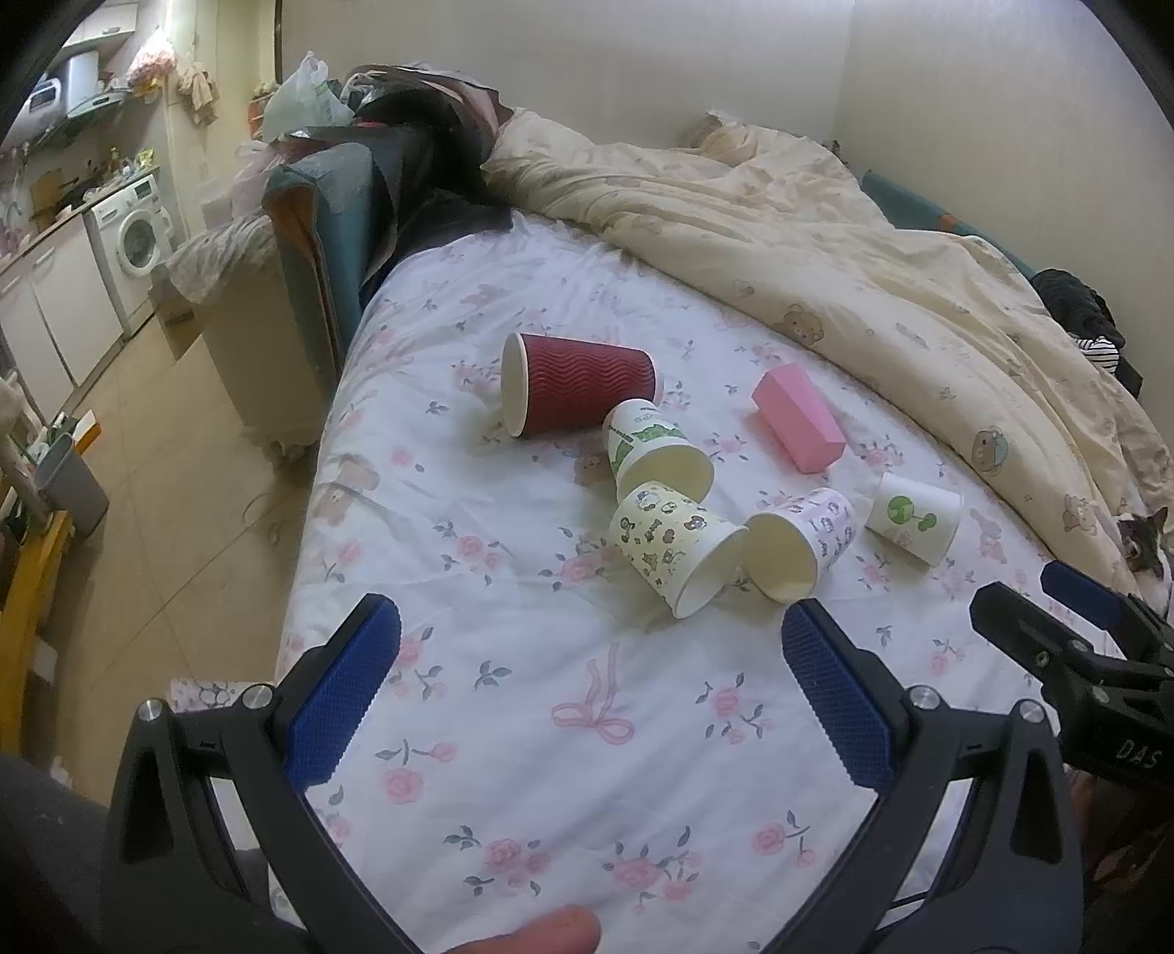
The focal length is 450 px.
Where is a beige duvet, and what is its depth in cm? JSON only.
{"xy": [756, 216], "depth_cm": 71.5}
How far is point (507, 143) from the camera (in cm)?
87.6
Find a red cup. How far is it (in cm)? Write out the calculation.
Location: (556, 382)
Edge pixels: (579, 340), (579, 428)
Span in pixels = 428 - 340 = 88 px
Physical span ≈ 7.2 cm
Distance = focal length · physical span / span in pixels = 450 · 7.2 / 88 = 36.8 cm
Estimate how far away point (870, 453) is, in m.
0.406
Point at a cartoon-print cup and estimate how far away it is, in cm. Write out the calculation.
Location: (679, 544)
Edge pixels: (640, 572), (711, 510)
Span in pixels = √((711 - 640)² + (572 - 510)²) = 94 px
Physical span ≈ 5.7 cm
Distance = focal length · physical span / span in pixels = 450 · 5.7 / 94 = 27.3 cm
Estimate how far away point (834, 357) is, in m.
0.495
